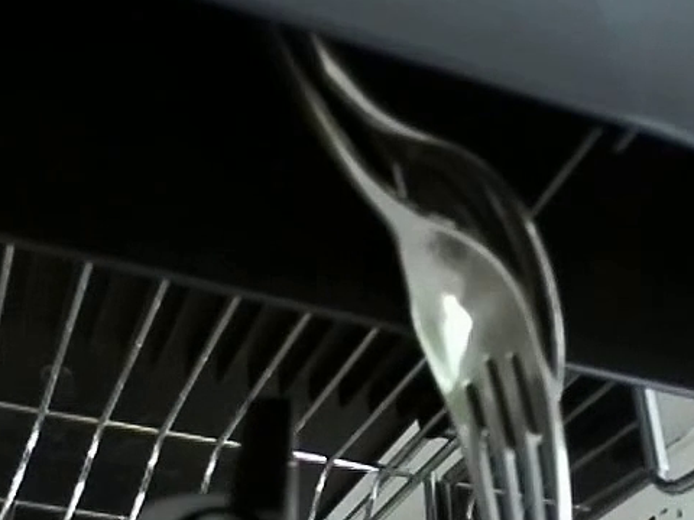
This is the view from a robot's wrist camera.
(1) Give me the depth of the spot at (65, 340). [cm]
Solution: 38.7
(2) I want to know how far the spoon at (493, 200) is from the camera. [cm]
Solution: 16.9
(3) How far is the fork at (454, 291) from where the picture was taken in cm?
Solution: 17.6
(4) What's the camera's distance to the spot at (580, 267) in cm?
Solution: 20.9
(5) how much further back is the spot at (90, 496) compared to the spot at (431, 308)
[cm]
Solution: 30.3
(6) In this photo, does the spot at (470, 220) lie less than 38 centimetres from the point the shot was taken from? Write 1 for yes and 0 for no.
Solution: 1
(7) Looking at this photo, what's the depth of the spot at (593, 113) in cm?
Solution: 14.9
